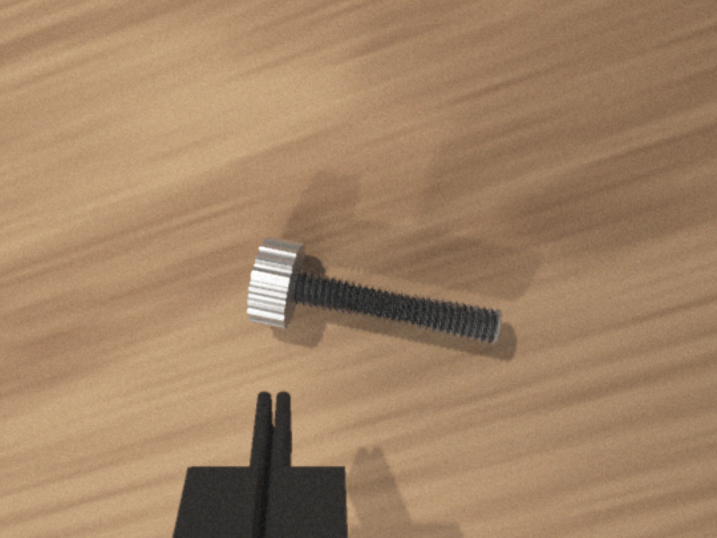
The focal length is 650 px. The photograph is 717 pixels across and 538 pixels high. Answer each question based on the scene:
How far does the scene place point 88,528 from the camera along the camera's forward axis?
0.199 meters

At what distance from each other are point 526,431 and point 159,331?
111mm

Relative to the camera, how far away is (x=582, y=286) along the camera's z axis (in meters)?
0.185

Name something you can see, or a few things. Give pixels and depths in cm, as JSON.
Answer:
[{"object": "bolt", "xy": [292, 286], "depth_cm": 17.4}]

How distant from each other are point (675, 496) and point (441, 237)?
9.7 cm

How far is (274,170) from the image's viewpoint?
0.189m

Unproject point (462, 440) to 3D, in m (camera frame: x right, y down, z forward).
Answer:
(0.030, 0.049, 0.190)

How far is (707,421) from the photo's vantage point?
0.185m

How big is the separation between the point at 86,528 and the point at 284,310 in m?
0.100

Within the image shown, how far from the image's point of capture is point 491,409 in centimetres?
18.9

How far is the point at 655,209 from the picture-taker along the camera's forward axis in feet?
0.598

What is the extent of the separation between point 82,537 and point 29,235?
9.5 centimetres

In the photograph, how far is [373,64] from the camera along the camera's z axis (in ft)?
0.607

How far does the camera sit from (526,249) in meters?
0.185

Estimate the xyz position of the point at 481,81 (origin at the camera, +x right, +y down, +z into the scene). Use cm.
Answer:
(3.4, -5.2, 18.3)
